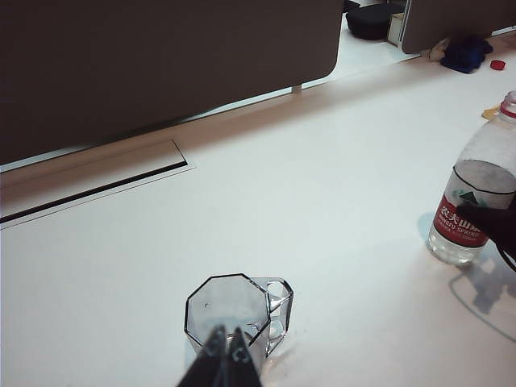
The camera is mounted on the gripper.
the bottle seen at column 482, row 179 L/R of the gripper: right
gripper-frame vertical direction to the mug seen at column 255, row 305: down
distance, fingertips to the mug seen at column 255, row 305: 0.300 meters
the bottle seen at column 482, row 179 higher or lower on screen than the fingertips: higher
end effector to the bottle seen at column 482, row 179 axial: 0.290 meters
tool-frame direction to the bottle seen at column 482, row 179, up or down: down
